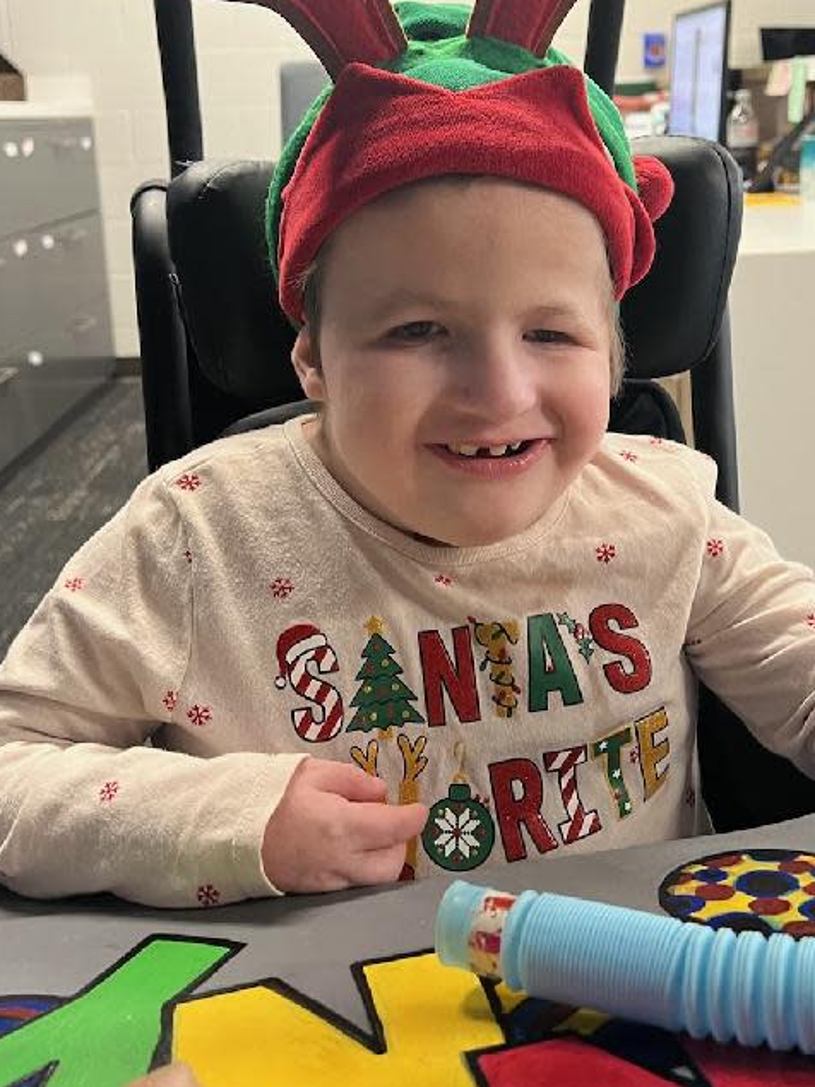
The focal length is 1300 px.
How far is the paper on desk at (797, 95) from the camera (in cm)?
285.5
